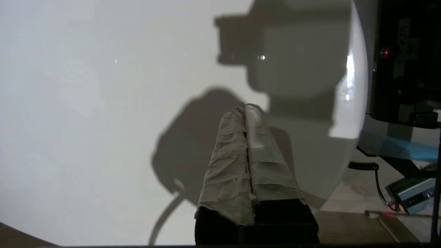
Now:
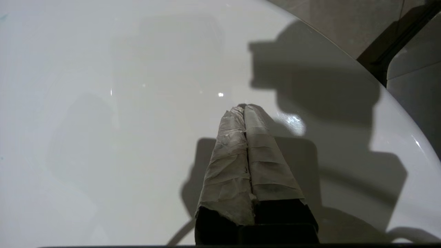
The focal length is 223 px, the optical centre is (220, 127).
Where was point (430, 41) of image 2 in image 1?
out of view
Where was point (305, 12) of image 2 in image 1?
out of view
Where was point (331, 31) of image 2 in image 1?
out of view
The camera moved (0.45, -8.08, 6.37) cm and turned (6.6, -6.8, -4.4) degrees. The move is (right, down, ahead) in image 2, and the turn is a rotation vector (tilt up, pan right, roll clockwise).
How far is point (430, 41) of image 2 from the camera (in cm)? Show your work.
Same point in image 1: out of view, so can't triangulate
Depth ≈ 31.8 cm
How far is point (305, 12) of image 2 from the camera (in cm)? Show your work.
Same point in image 1: out of view, so can't triangulate
Depth ≈ 53.8 cm
